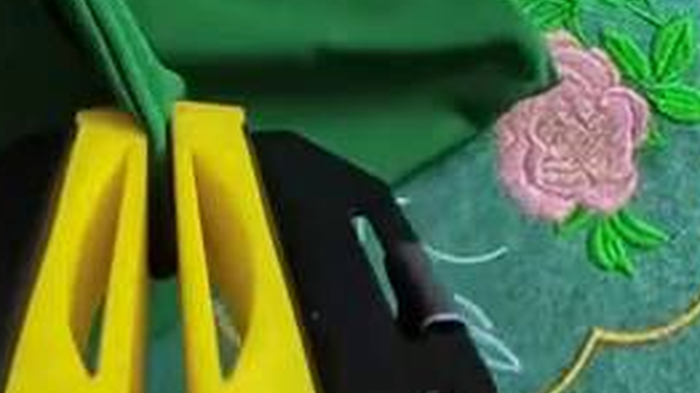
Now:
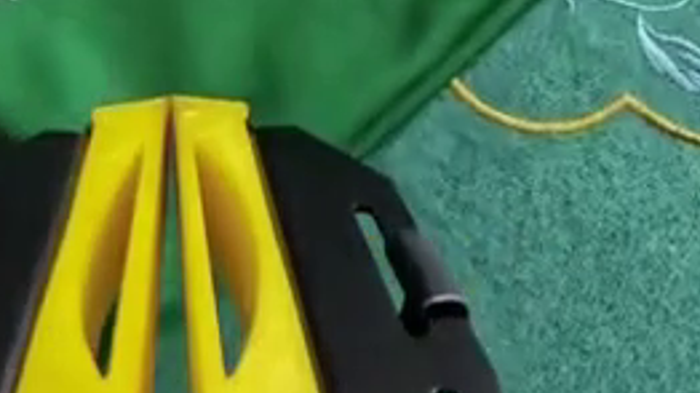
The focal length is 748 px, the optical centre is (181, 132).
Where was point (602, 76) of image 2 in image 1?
hidden
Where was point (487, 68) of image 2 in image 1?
hidden
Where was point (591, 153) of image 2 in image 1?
hidden
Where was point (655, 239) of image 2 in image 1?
out of view
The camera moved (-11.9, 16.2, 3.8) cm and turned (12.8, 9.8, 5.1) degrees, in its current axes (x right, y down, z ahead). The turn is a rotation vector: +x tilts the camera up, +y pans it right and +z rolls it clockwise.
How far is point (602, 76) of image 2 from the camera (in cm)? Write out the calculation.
In image 1: hidden, so can't triangulate
Estimated depth ~ 20.6 cm
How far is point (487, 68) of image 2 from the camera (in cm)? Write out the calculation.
In image 1: hidden, so can't triangulate
Estimated depth ~ 21.3 cm
